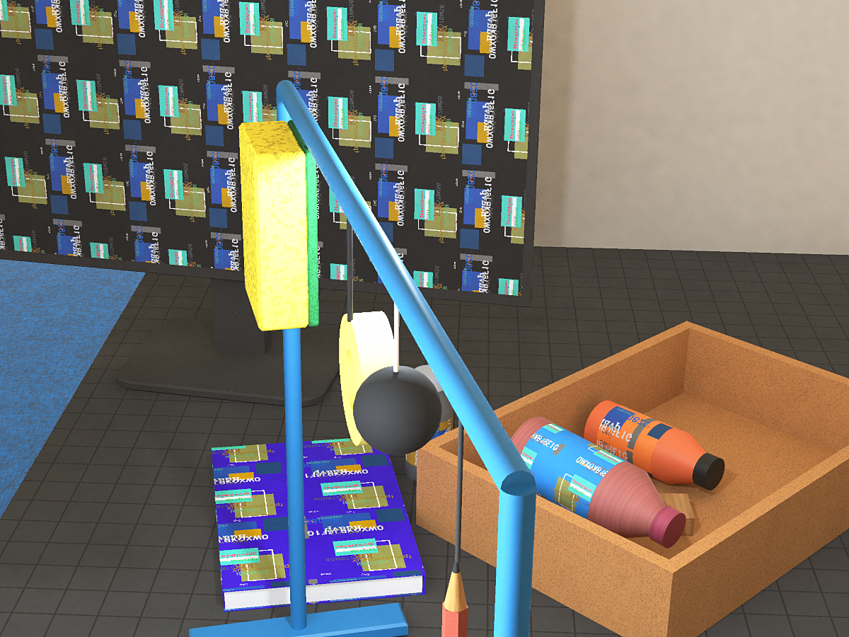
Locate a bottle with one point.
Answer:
(596, 483)

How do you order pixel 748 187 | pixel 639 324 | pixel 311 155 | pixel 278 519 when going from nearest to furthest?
pixel 311 155
pixel 278 519
pixel 639 324
pixel 748 187

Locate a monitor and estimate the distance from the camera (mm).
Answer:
[167, 161], 1438 mm

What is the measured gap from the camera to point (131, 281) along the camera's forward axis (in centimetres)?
376.5

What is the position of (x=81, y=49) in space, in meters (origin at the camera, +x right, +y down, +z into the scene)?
(-0.335, -0.262, 1.410)

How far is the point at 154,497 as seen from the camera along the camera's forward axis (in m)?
1.265

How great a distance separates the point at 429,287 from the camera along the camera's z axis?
143.4 centimetres

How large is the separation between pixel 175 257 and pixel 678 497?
0.572 m

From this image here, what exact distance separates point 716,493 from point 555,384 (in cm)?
17.2

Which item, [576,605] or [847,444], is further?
[847,444]

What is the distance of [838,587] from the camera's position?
115.3 cm

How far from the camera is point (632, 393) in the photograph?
139.3 cm

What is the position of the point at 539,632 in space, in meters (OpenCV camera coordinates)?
(0.087, 0.237, 1.092)

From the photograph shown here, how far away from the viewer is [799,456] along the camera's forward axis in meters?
1.343

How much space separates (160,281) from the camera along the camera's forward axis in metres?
1.725

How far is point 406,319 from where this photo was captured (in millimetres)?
581

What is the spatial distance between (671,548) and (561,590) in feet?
0.406

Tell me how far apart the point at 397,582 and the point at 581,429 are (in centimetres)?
29.3

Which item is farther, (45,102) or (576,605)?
(45,102)
